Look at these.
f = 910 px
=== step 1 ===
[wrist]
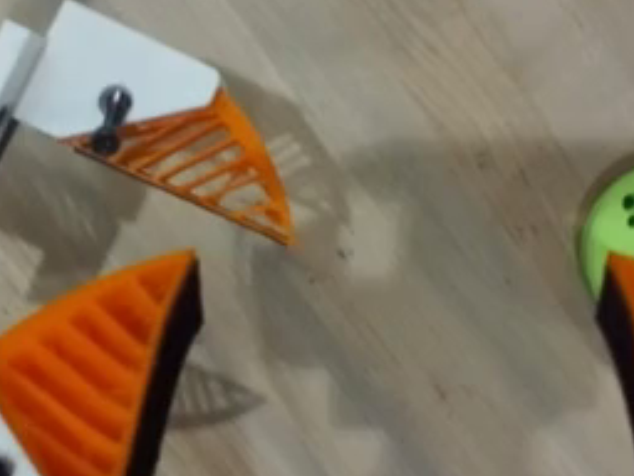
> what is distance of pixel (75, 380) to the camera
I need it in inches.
6
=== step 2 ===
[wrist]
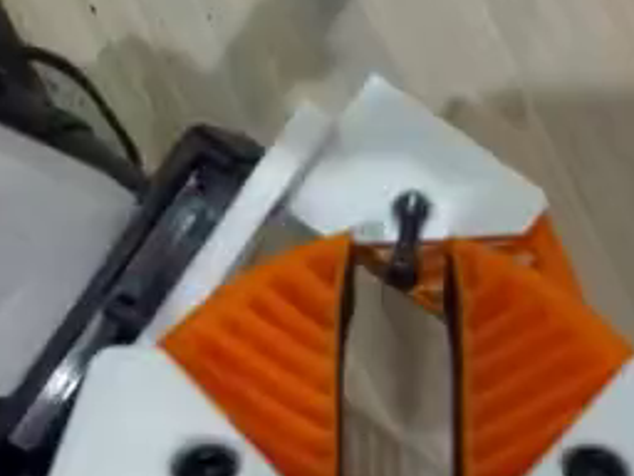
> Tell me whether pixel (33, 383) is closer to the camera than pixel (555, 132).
Yes.
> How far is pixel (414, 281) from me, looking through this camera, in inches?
9
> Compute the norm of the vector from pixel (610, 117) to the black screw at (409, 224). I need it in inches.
7
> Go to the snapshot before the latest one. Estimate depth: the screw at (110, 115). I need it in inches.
11
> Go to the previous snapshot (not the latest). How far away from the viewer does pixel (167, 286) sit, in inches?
7
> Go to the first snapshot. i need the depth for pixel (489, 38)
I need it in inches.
17
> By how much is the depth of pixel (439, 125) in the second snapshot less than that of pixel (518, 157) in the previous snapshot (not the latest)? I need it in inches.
9
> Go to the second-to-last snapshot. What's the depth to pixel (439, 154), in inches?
18
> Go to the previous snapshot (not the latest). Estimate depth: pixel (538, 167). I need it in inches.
17
